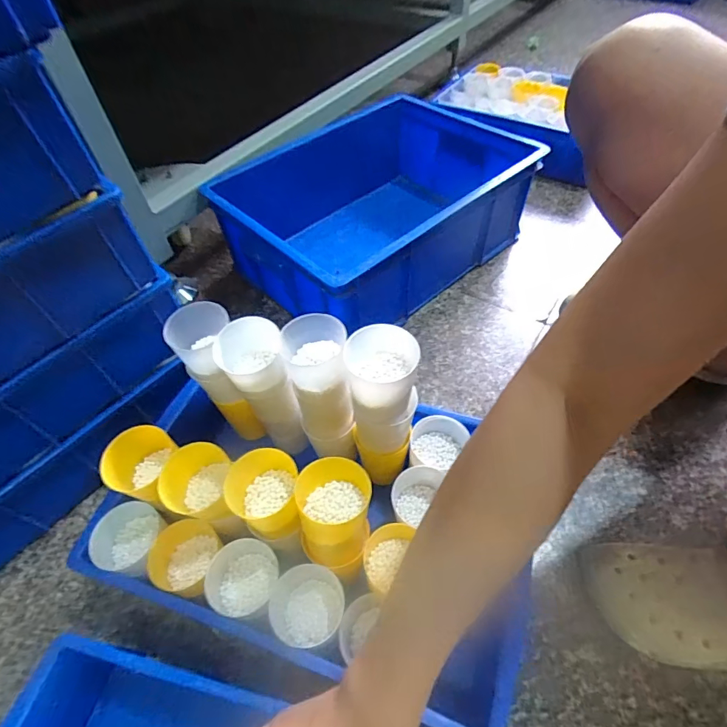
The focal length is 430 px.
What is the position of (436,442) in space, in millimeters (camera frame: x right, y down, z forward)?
(83, 90, 489)

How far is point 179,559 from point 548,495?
1.203ft

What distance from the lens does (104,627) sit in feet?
1.50

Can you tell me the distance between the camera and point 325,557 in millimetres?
389

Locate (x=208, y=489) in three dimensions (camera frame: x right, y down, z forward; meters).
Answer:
(-0.150, 0.122, 0.417)

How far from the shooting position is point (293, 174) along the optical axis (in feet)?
2.66

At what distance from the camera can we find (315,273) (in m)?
0.55

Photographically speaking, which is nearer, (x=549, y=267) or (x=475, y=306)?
(x=475, y=306)

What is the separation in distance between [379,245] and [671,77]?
53.1 centimetres

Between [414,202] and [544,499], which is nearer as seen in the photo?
[544,499]

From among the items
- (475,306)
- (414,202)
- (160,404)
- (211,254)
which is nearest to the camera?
(160,404)

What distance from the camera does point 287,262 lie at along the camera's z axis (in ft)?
1.90

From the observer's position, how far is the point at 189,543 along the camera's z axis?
436mm

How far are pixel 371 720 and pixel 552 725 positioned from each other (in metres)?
0.27

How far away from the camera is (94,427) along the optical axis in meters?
0.49

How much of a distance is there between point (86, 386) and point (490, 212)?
2.030ft

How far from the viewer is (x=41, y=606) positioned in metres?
0.47

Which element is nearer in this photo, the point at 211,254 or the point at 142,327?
the point at 142,327

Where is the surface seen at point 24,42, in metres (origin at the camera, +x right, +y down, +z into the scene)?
(-0.231, -0.218, 0.292)

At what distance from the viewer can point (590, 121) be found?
1.230ft

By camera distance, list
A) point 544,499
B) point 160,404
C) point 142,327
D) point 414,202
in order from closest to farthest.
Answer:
point 544,499, point 142,327, point 160,404, point 414,202

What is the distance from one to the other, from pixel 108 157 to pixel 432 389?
1.725 ft

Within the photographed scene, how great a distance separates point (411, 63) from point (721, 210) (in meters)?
1.10
